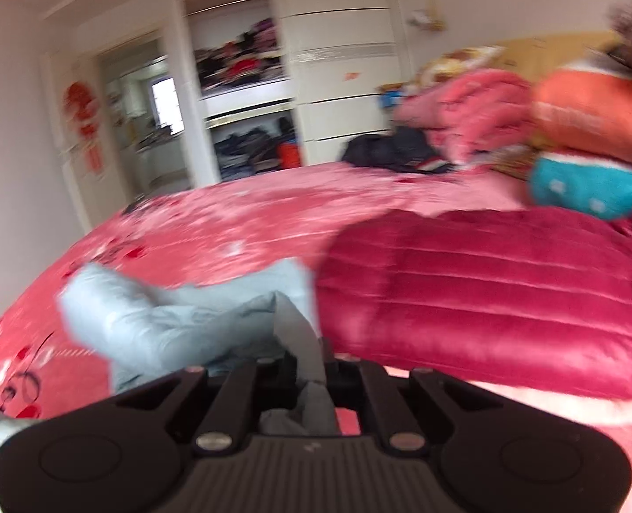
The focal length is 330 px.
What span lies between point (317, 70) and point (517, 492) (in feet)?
8.411

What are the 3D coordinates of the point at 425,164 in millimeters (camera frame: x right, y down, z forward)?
(386, -328, 1095)

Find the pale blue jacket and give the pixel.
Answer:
(159, 316)

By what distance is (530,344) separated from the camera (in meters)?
0.233

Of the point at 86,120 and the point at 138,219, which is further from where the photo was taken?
the point at 86,120

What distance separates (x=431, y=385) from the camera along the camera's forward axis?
0.078m

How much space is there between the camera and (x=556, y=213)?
38.5cm

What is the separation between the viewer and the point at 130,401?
0.066 meters

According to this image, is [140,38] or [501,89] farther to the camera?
[140,38]

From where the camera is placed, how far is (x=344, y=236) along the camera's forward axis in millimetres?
420

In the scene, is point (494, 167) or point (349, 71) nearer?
point (494, 167)

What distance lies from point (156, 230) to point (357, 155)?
856 mm

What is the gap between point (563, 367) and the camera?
0.701 ft

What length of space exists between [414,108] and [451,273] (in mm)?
1183

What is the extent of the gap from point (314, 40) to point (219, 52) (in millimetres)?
777

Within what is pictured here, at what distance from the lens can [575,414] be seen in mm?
210

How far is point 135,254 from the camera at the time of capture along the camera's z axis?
2.748ft

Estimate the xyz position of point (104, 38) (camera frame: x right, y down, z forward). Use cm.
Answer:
(-197.7, -209.4, 212.1)
